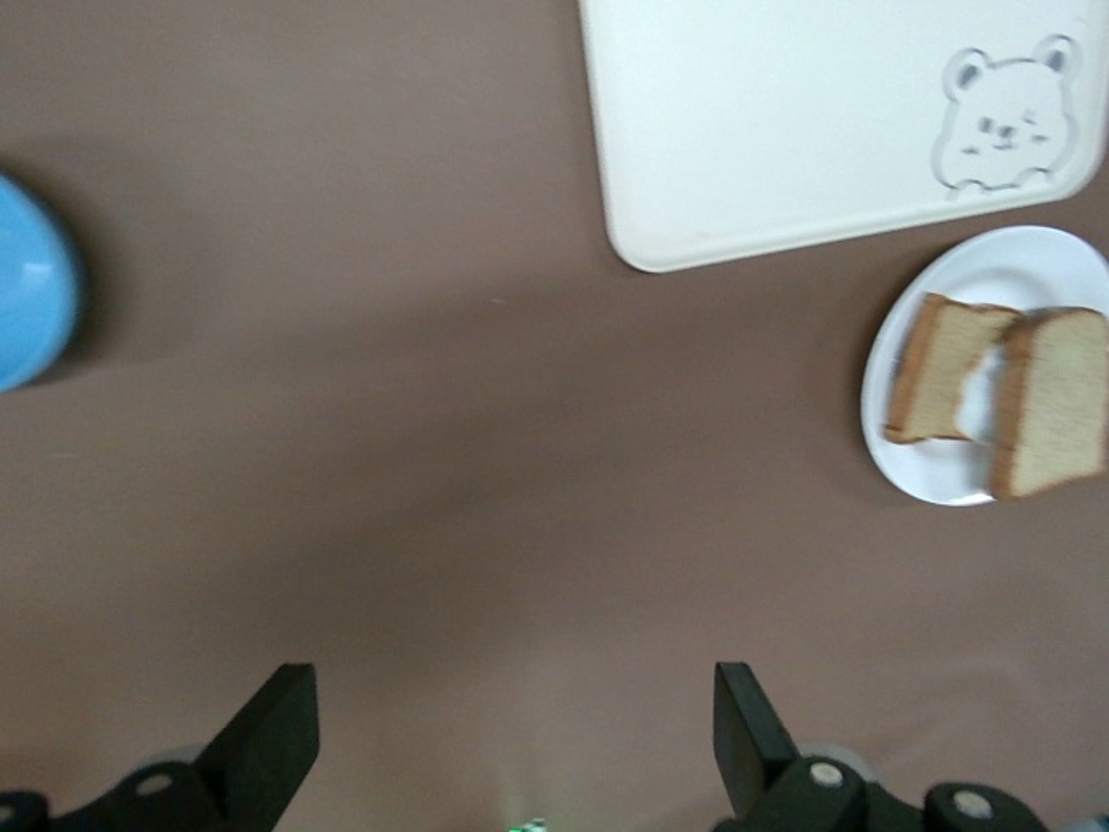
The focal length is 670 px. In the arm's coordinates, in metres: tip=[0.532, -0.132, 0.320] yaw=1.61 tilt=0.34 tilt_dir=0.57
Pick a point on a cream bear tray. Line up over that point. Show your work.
Cream bear tray: pixel (768, 125)
Where the gripper would land: (459, 345)
Gap right in the picture ≈ 0.216 m
Gap up in the picture ≈ 0.136 m
Picture right, in the arm's axes = (cos(yaw), sin(yaw)) = (cos(1.61), sin(1.61)) = (-0.039, 0.999)
Picture up, in the arm's axes = (-sin(yaw), cos(yaw)) = (-0.999, -0.039)
Move = gap right × picture right + gap up × picture up = 0.216 × (-0.039, 0.999) + 0.136 × (-0.999, -0.039) = (-0.144, 0.210) m
New position = tip + move = (0.532, -0.132) + (-0.144, 0.210) = (0.388, 0.078) m
Length of the move = √((-0.144)² + 0.210²) = 0.255 m
Lined up to begin with (within 0.02 m)? 0.255 ≥ 0.02, so no
